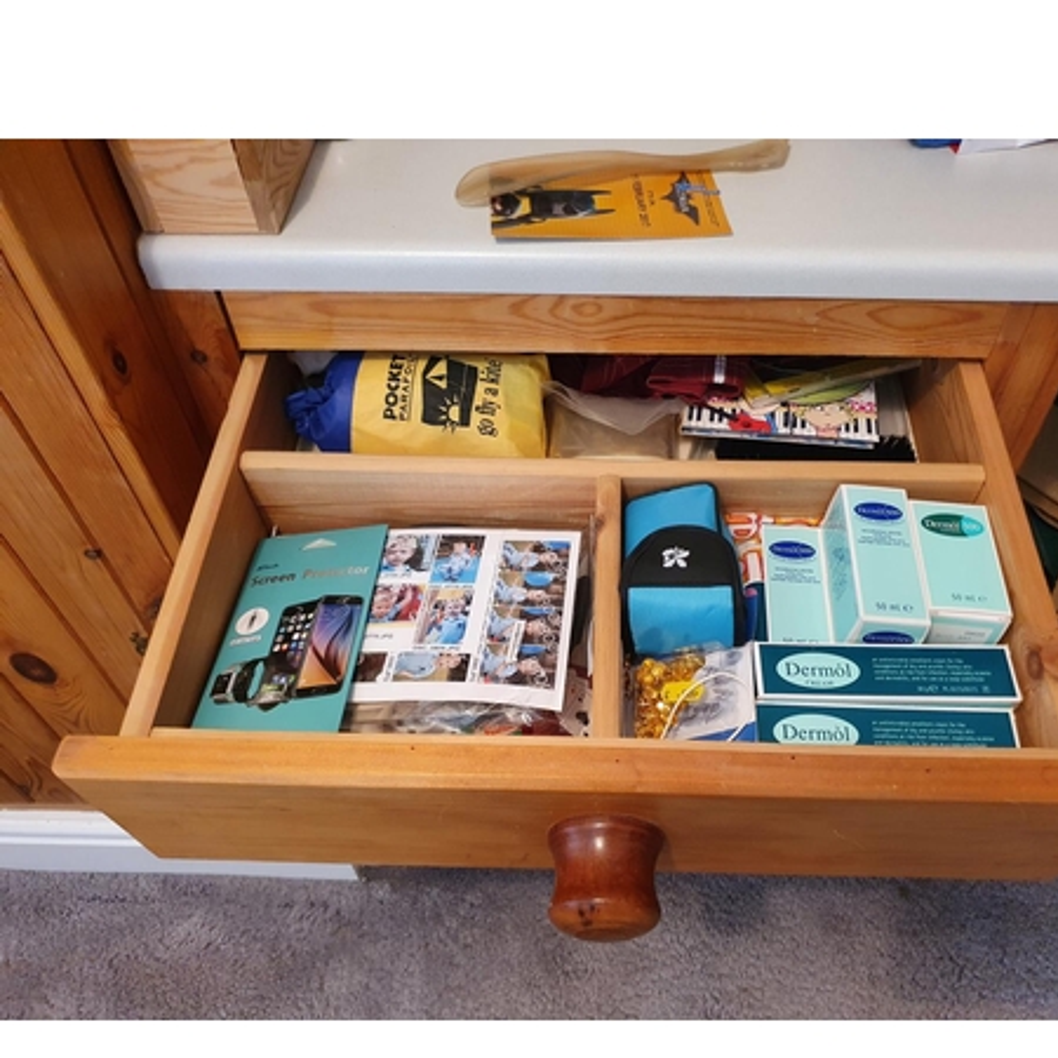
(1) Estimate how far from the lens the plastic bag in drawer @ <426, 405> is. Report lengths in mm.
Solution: approx. 1056 mm
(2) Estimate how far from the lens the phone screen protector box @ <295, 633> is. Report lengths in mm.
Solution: approx. 988 mm
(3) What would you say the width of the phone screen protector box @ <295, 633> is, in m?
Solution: approx. 0.084 m
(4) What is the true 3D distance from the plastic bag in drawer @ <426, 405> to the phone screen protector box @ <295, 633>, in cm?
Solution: approx. 18.4 cm
